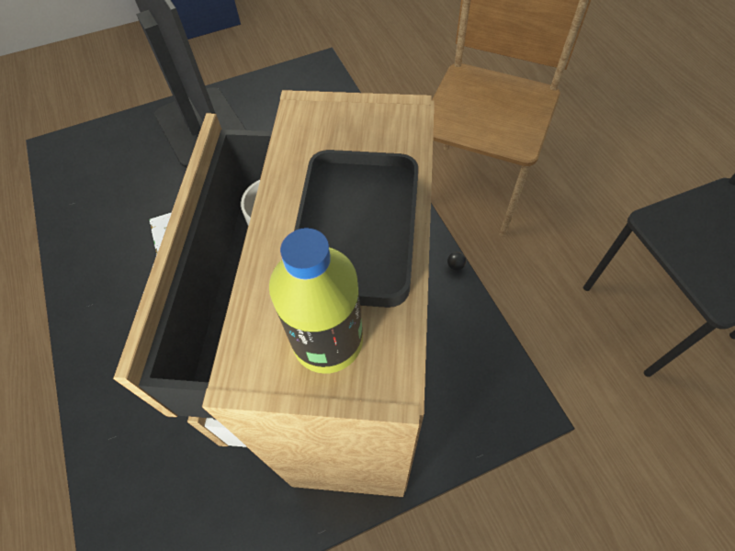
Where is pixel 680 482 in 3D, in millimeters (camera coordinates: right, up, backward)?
(1012, -670, -1646)

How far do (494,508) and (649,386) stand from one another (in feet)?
2.34

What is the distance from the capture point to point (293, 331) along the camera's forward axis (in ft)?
1.18

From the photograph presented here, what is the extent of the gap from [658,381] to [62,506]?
6.816ft

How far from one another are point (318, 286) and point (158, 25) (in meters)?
0.88

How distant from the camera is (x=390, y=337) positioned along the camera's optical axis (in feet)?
1.44

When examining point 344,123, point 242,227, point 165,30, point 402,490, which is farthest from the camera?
point 165,30

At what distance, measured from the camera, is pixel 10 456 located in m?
1.76

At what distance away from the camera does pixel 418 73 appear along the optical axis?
2.68 meters

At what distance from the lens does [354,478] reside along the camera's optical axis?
67.3cm

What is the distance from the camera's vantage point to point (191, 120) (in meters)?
1.15

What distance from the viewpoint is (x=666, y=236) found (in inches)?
62.10

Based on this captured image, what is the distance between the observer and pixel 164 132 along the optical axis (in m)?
1.19

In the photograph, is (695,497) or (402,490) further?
(695,497)

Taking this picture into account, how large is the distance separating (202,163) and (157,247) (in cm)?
48.7

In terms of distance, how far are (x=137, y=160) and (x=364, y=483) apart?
888 mm

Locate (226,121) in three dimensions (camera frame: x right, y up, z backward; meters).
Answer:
(-0.333, 0.364, -1.203)

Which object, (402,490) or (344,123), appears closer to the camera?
(344,123)

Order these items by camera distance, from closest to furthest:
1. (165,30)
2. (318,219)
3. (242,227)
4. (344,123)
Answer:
(318,219), (344,123), (242,227), (165,30)

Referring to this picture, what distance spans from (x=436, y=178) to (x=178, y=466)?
178.6cm

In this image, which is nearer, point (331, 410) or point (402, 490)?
point (331, 410)

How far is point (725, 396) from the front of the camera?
1.78m

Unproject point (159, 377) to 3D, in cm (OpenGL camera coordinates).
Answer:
(-20.0, -9.8, -48.9)
